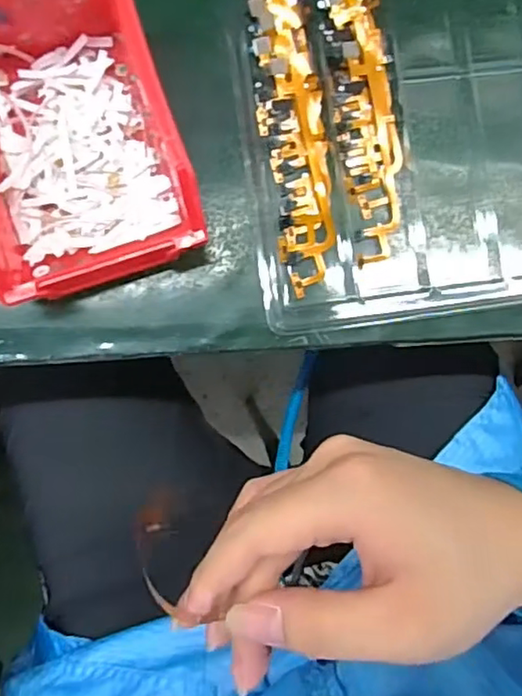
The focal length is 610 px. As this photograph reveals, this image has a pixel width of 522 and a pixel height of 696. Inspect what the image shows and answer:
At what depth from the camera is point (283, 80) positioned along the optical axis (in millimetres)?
329

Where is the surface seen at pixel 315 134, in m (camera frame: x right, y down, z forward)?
(0.030, -0.119, 0.331)

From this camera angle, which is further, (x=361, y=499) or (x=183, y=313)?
(x=183, y=313)

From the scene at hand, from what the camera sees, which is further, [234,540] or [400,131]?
[400,131]

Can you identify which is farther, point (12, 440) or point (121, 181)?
point (12, 440)

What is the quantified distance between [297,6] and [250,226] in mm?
126

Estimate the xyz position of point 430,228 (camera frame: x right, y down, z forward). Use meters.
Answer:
(0.097, -0.069, 0.344)

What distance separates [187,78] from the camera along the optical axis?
334 millimetres

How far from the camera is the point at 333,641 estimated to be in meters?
0.198

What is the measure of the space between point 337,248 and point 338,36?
122 mm

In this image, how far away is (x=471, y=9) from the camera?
13.66 inches

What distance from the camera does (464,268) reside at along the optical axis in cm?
34.2

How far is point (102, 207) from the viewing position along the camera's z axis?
1.049ft

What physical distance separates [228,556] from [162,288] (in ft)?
0.550

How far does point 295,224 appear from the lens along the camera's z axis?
33.1 cm

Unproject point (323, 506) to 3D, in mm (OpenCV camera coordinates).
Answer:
(20, 51, 201)

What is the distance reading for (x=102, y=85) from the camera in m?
0.322

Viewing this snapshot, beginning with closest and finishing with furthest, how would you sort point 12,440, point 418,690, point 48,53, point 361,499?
point 361,499 < point 418,690 < point 48,53 < point 12,440

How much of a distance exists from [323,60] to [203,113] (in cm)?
7.4

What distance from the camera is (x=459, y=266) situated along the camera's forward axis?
13.44 inches

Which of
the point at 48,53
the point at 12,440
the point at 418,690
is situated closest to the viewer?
the point at 418,690

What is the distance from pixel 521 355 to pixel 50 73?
985 mm

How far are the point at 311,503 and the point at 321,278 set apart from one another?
16.1 cm
